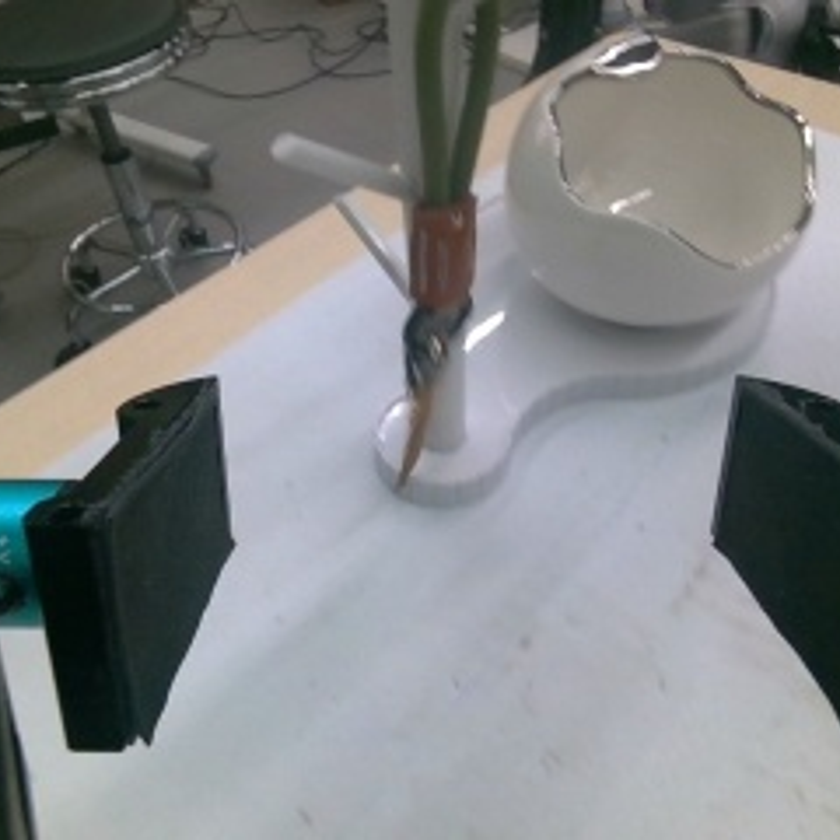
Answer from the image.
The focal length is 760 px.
1. Quick one: is the egg-shaped white bowl at [659, 180] under 10 inches wide? (yes/no)
yes
